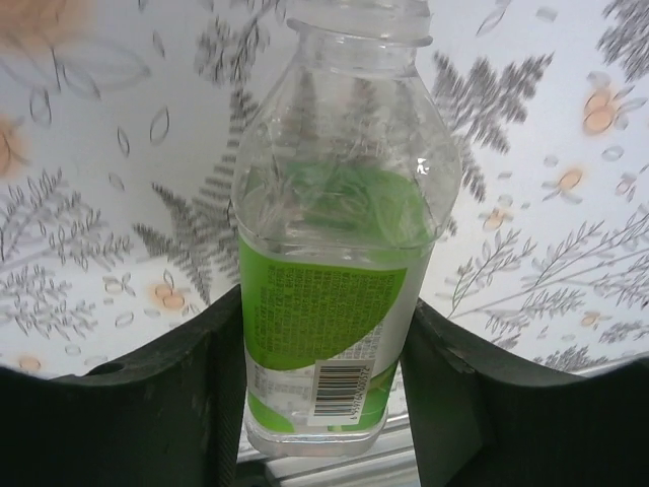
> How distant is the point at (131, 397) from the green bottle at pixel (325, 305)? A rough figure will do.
about 5 cm
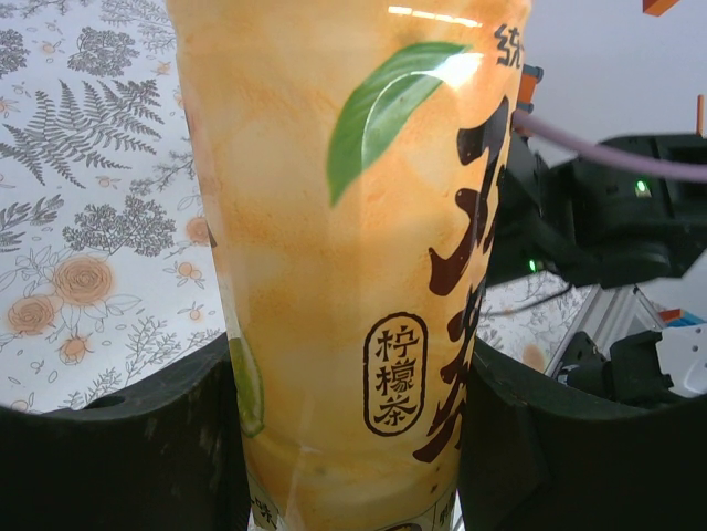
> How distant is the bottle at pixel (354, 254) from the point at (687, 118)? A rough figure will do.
about 74 cm
